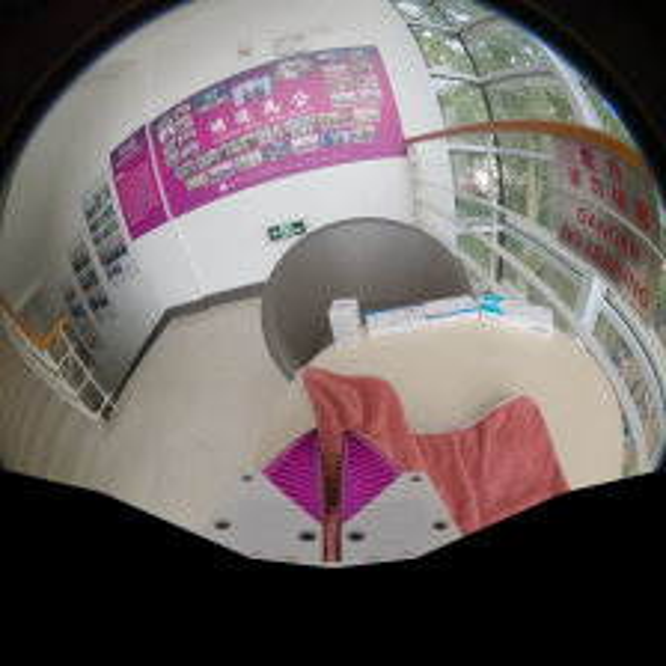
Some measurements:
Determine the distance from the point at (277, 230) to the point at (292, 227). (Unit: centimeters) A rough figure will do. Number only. 14
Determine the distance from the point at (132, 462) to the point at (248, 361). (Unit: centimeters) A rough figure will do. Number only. 117
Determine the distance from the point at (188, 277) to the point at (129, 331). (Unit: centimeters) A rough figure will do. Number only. 150
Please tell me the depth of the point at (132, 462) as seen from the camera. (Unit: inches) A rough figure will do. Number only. 45
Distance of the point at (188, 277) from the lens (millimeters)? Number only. 2391
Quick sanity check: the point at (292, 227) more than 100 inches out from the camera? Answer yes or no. no
